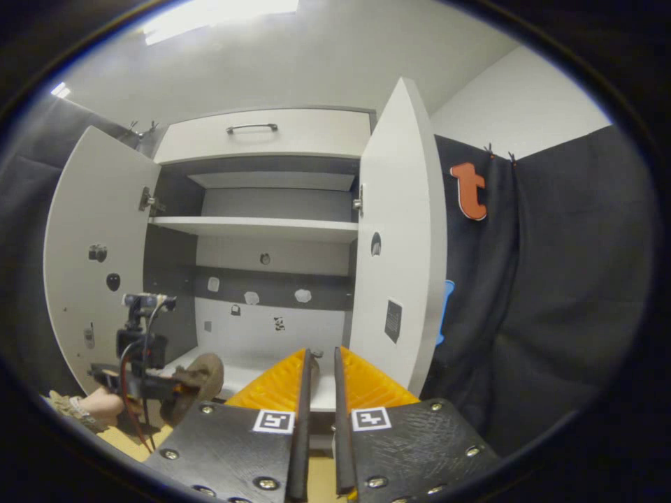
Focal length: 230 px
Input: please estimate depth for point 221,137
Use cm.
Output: Estimated at 38.5 centimeters.
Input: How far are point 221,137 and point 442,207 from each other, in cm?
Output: I get 46.9 centimeters.
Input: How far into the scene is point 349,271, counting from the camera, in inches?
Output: Close to 26.7 inches.
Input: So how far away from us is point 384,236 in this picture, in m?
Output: 0.247 meters, roughly.
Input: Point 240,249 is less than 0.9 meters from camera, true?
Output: yes
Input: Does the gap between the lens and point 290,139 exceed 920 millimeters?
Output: no
